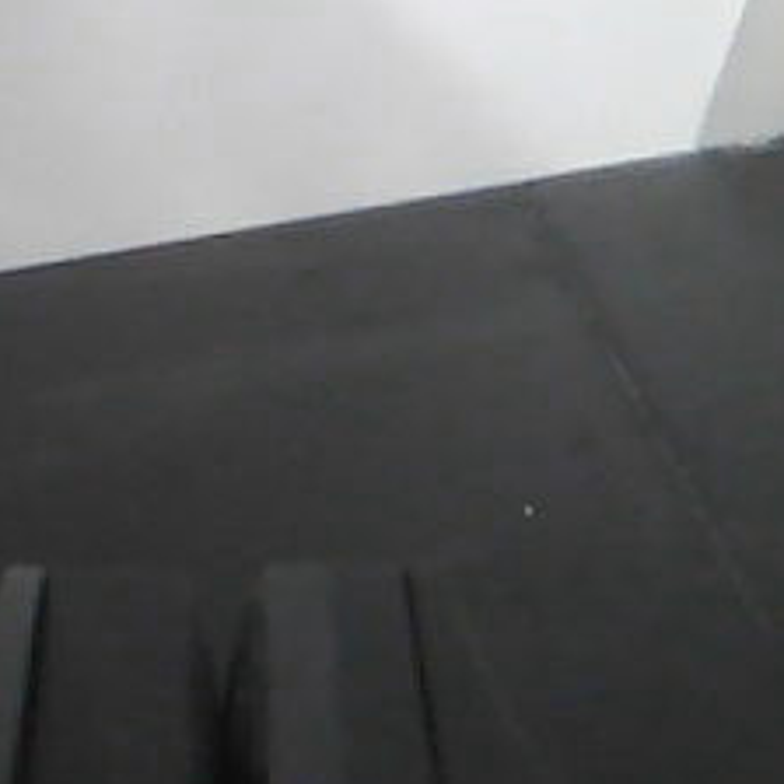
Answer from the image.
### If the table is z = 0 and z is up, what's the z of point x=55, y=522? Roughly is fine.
0.00m

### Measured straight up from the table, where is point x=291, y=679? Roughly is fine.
0.21m

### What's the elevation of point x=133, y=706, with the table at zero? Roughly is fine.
0.21m

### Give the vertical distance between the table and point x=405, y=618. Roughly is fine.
0.21m

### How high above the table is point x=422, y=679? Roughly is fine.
0.21m

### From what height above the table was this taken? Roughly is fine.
0.26m

